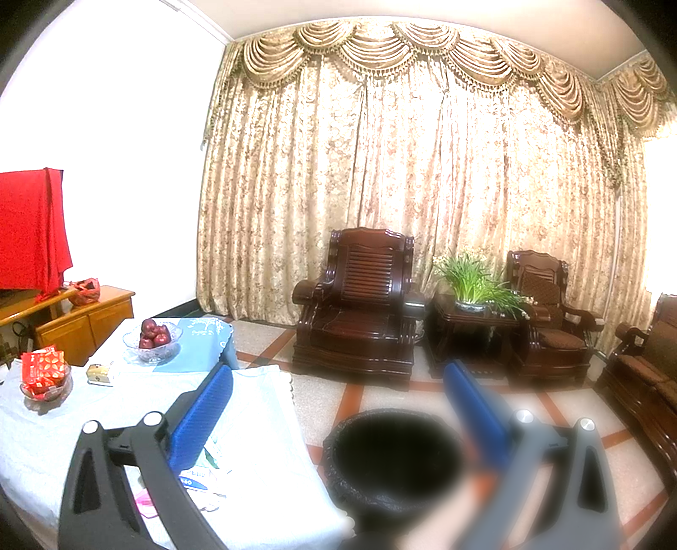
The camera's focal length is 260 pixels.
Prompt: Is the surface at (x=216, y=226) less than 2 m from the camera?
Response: No

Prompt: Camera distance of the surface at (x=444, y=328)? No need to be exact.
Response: The surface at (x=444, y=328) lies at roughly 1.7 m from the camera.

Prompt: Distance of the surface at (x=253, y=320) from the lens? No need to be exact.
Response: Measured from the camera, the surface at (x=253, y=320) is 2.7 m away.

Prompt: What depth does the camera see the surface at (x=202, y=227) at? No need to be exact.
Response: From the lens, the surface at (x=202, y=227) is about 2.6 m away.

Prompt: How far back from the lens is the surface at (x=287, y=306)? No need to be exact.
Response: The photo places the surface at (x=287, y=306) at a depth of 2.6 m.

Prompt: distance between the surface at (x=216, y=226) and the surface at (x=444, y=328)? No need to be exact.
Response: The segment joining the surface at (x=216, y=226) and the surface at (x=444, y=328) has a length of 2.4 m.

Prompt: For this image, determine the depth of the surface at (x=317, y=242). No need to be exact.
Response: The z-distance from the camera to the surface at (x=317, y=242) is 2.4 m.

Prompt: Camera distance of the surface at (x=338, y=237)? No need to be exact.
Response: From where the picture was taken, the surface at (x=338, y=237) is about 2.2 m away.

